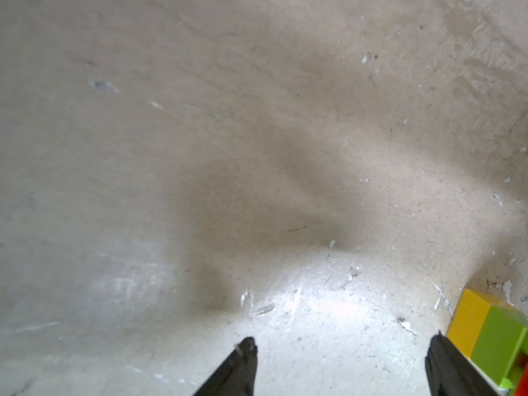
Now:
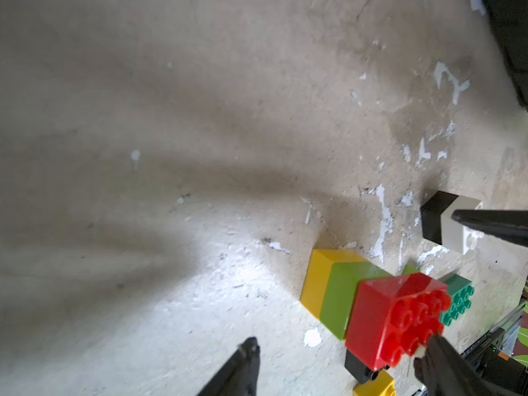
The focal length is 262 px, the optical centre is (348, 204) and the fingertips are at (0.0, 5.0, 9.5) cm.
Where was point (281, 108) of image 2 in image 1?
[433, 209]
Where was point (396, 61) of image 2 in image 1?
out of view
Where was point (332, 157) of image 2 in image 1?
[468, 251]
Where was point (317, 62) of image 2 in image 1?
[469, 171]
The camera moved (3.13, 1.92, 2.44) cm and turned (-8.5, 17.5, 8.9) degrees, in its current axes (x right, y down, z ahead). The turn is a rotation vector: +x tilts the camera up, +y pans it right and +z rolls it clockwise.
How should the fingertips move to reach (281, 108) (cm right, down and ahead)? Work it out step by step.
In image 1: (433, 209)
Lens distortion: small
Corrected for the turn = (433, 209) rotated by (8.5, -17.5, -8.9) degrees = (348, 164)
Disparity in x = 348 − 281 = 67 px
Pixels from centre = 348 − 348 = 0 px
Depth = (focal length × move right − pixels from centre × move ahead) / disparity = (262 × 3.13 − 0 × 2.44) / 67 = (820.06 − 0) / 67 = 820.06 / 67 = 12.2 cm
Right of the camera ≈ -3.1 cm
Down from the camera ≈ -4.2 cm
From the fingertips = (right, down, depth) − fingertips = (-3.1, -4.2, 12.2) − (0.0, 5.0, 9.5) = (-3.1, -9.2, 2.7) cm
Between the fingers? no
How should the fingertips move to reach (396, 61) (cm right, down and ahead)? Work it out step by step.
In image 1: out of view, so can't triangulate
Depth ≈ 16.6 cm
Right of the camera ≈ 3.1 cm
Down from the camera ≈ -8.5 cm
From the fingertips = (right, down, depth) − fingertips = (3.1, -8.5, 16.6) − (0.0, 5.0, 9.5) = (3.1, -13.5, 7.1) cm
Between the fingers? no
